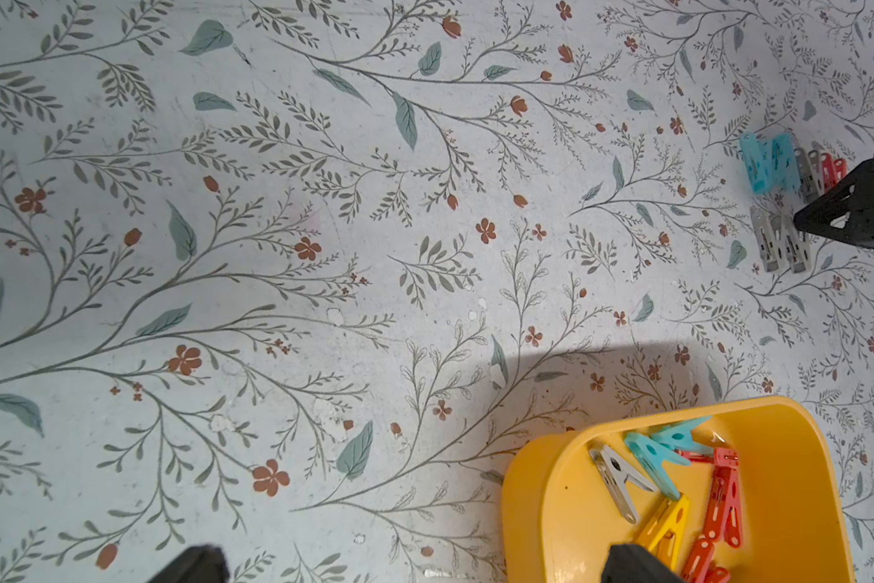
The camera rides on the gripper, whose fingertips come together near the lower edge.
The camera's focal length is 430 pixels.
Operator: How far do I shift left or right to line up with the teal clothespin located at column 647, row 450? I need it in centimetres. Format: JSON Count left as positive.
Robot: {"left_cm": -16.1}
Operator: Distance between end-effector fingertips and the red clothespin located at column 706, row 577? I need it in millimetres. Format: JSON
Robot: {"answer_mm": 340}
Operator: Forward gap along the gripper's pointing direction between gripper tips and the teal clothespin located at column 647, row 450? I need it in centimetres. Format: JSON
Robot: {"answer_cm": 18.1}
